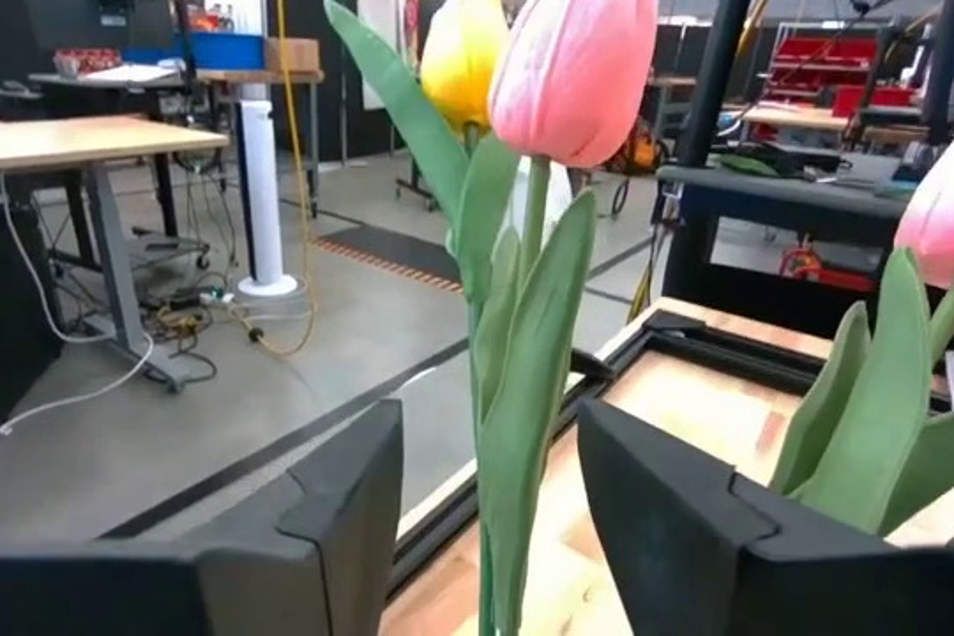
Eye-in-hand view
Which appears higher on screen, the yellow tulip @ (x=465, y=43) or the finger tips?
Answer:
the yellow tulip @ (x=465, y=43)
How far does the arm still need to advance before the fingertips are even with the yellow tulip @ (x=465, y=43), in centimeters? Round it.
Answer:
9 cm
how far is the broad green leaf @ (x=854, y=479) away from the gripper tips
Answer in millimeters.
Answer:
73 mm
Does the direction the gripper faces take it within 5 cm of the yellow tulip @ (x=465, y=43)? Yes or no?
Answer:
no
